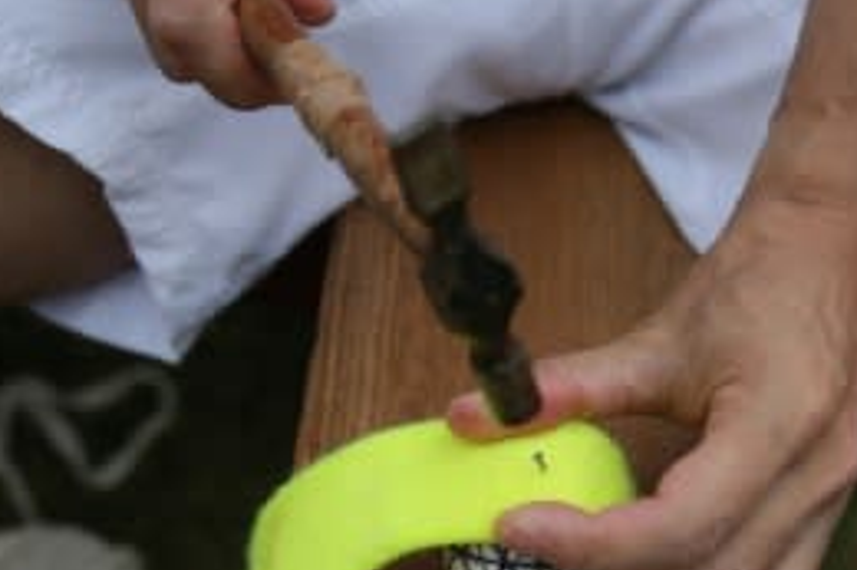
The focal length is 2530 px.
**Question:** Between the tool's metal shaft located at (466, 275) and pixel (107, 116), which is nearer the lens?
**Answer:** the tool's metal shaft located at (466, 275)

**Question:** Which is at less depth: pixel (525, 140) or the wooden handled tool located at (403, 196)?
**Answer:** the wooden handled tool located at (403, 196)

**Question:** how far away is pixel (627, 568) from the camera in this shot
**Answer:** ~884mm

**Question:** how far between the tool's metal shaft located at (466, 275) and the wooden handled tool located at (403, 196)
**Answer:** ~31mm

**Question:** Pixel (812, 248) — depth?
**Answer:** ~961mm

